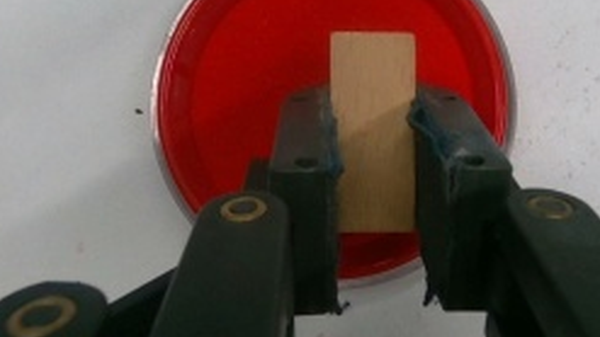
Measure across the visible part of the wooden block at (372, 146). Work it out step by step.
Actual size ≈ 3.7 cm
Endpoints: (372, 32), (372, 231)
Size in the image = 231 - 32 = 199 px
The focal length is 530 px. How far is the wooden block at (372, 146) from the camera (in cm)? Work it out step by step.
Depth = focal length * actual size / size in the image = 530 * 3.7 / 199 = 9.9 cm
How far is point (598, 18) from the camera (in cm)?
12.7
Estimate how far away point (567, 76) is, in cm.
12.6
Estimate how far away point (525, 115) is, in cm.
12.6
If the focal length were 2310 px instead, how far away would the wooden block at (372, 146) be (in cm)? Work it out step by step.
Depth = focal length * actual size / size in the image = 2310 * 3.7 / 199 = 42.9 cm
